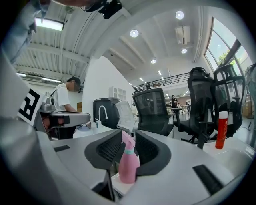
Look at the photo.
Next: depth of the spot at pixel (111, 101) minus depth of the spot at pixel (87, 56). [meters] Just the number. -0.30
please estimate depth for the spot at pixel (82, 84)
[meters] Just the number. 3.25
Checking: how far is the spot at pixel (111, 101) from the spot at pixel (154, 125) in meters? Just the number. 0.99
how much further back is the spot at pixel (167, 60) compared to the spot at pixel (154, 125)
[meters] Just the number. 3.49
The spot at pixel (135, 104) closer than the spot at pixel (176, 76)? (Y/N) Y
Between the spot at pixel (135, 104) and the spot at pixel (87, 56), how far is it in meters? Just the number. 2.36
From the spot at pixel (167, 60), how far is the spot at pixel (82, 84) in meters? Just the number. 6.99
